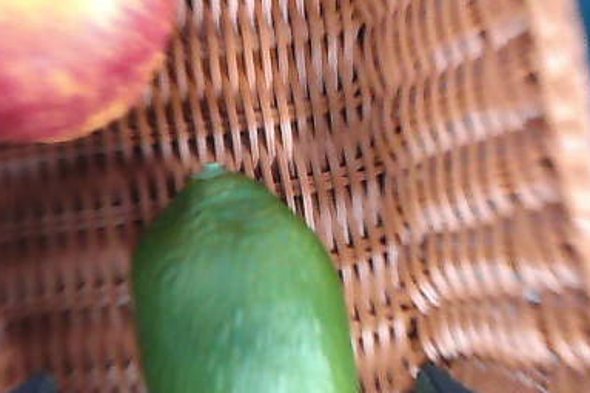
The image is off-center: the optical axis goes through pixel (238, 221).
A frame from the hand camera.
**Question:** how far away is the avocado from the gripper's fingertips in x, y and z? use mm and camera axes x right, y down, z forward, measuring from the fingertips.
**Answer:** (1, -1, 29)

